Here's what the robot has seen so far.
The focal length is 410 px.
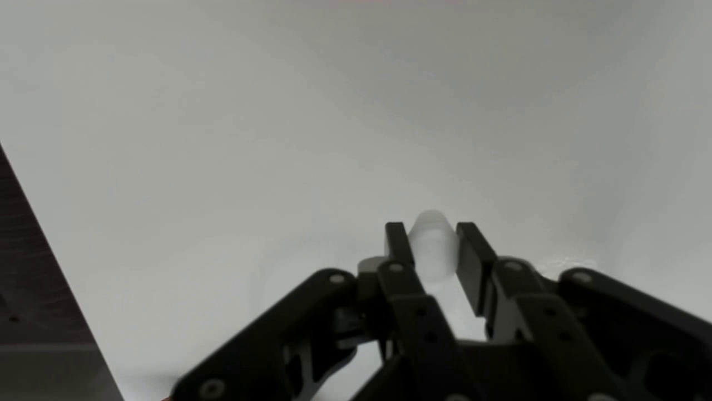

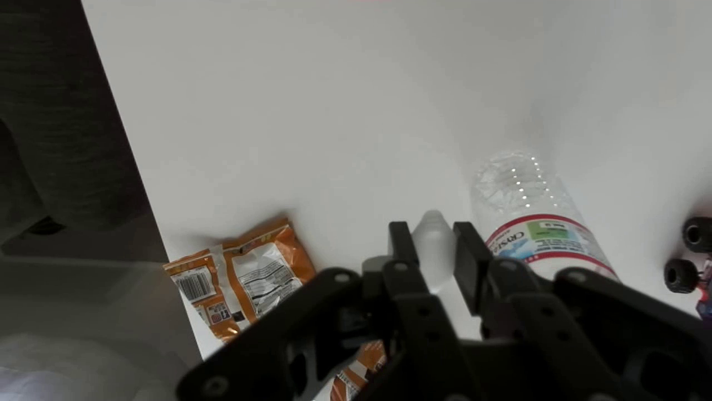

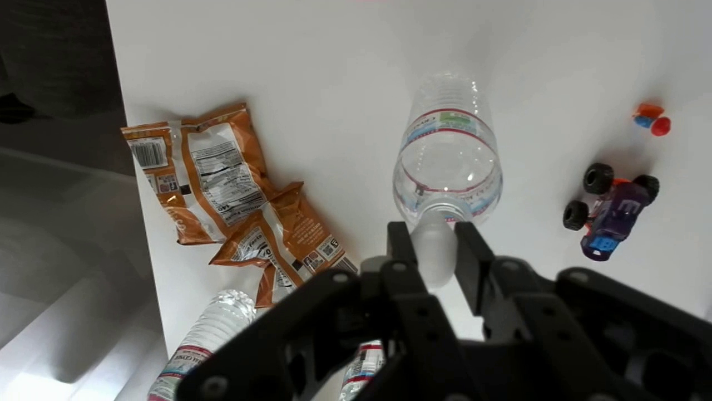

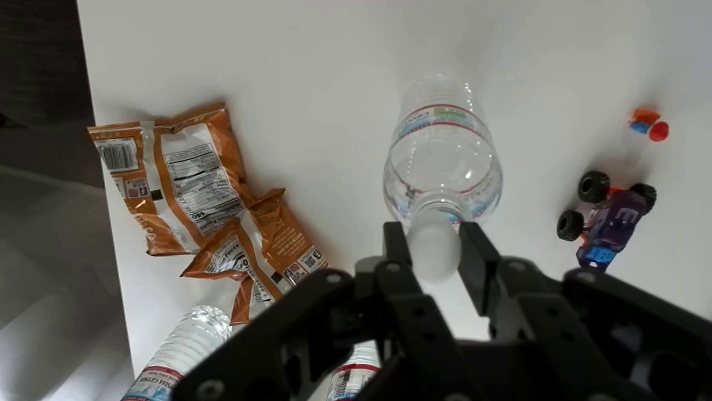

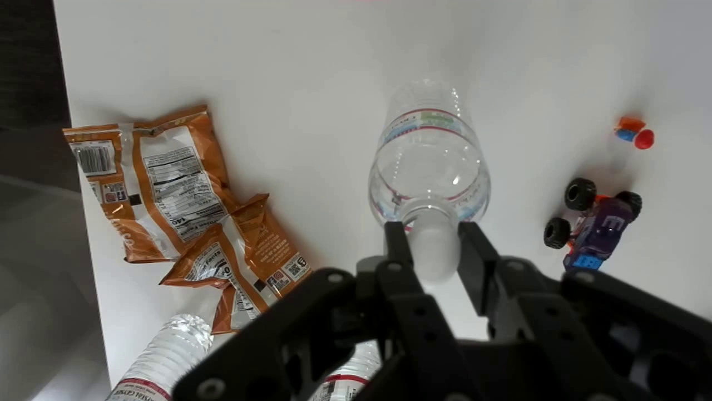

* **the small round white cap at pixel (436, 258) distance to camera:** 16.3 cm
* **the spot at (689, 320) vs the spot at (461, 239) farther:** The spot at (461, 239)
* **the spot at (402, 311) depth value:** 9.8 cm
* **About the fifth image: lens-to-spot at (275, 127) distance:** 36.4 cm
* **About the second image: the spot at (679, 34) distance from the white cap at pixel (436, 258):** 23.2 cm
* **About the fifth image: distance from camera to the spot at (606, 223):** 32.0 cm
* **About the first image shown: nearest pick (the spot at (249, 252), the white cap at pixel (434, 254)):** The white cap at pixel (434, 254)
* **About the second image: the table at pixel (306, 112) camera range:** 32.1 cm
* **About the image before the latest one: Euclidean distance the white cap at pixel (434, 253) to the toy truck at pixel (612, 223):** 23.1 cm
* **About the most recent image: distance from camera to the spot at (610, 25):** 29.3 cm
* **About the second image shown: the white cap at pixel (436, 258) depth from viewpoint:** 16.5 cm
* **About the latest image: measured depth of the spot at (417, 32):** 31.3 cm
